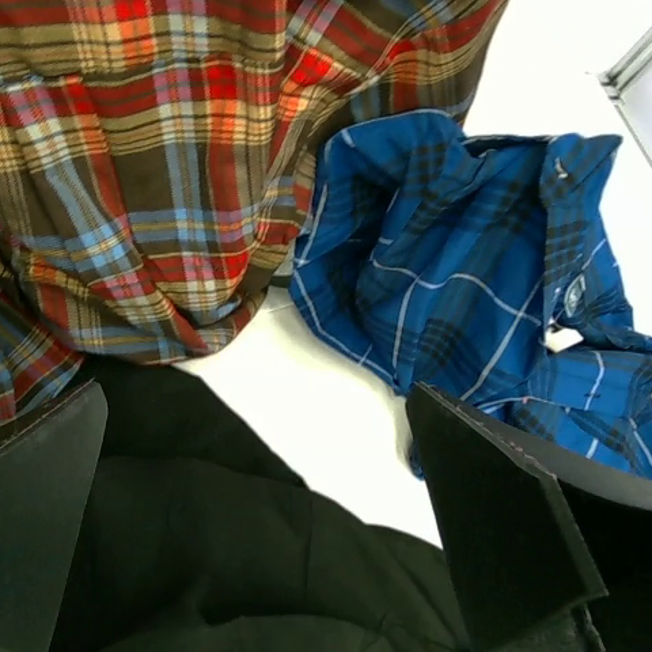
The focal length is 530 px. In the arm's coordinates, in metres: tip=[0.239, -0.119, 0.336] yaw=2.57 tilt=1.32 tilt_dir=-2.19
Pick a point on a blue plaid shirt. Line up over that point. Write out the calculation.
Blue plaid shirt: at (448, 247)
Going straight down, the gripper lands at: (186, 518)
Error right in the image ≈ 0.159 m
Error up in the image ≈ 0.168 m
Image right, in the arm's axes = (cos(yaw), sin(yaw)) = (cos(2.57), sin(2.57)) = (-0.841, 0.541)
Image up, in the arm's axes = (-sin(yaw), cos(yaw)) = (-0.541, -0.841)
Move = error right × image right + error up × image up = 0.159 × (-0.841, 0.541) + 0.168 × (-0.541, -0.841) = (-0.225, -0.055) m
Target = tip + move = (0.239, -0.119) + (-0.225, -0.055) = (0.014, -0.174) m
Distance to move = √((-0.225)² + (-0.055)²) = 0.232 m
Lined up before the move (within 0.02 m)? 0.232 ≥ 0.02, so no
